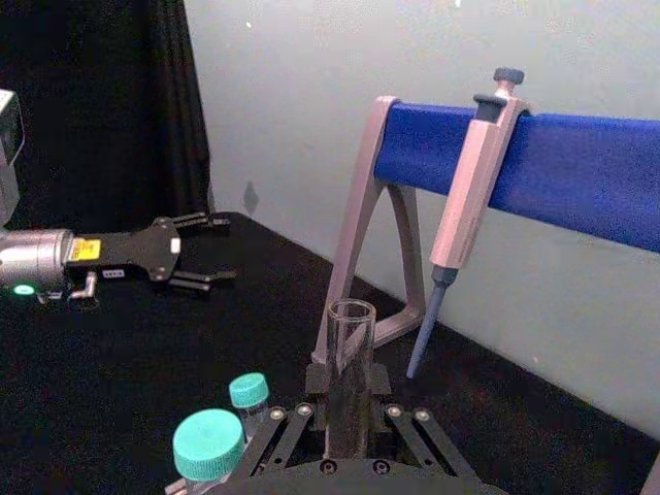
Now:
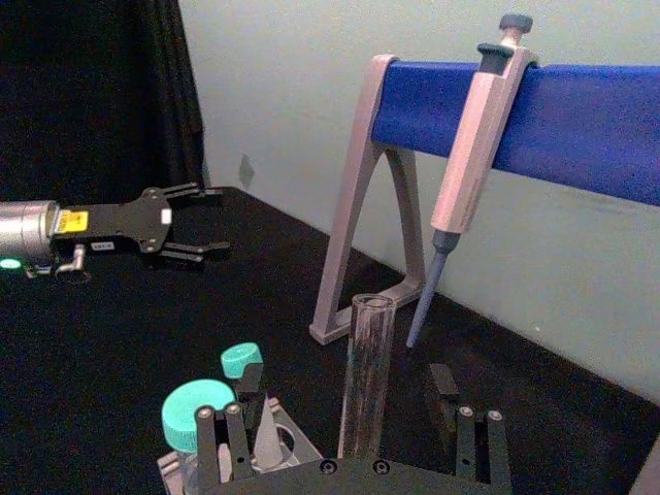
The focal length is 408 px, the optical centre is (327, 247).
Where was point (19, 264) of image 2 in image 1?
[32, 290]
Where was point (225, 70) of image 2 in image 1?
[233, 101]
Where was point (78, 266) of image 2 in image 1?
[90, 293]
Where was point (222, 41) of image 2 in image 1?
[231, 74]
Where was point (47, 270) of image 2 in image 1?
[58, 296]
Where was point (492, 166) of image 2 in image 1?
[488, 205]
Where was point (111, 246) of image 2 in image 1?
[122, 274]
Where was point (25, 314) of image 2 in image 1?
[32, 337]
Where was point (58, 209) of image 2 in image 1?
[72, 238]
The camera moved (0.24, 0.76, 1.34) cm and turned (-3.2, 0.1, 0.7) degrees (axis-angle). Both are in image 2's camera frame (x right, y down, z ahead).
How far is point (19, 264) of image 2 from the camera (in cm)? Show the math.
Same point in image 1: (32, 290)
Lens distortion: small
Without the rotation = (32, 290) rotated by (3.2, -0.1, -0.7) degrees = (33, 271)
Shift in x = 33 − 19 = 14 px
Pixels from centre = 33 − 327 = -294 px
Depth = (focal length × move right − pixels from centre × move ahead) / shift = (408 × 0.24 − (-294) × 1.34) / 14 = (97.92 − (-393.96)) / 14 = 491.88 / 14 = 35.1 cm
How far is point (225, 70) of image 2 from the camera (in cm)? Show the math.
Same point in image 1: (233, 101)
Lens distortion: small
Without the rotation = (233, 101) rotated by (3.2, -0.1, -0.7) degrees = (228, 76)
Shift in y = 76 − 70 = 6 px, too small to triangulate
Depth by eye ≈ 79.0 cm
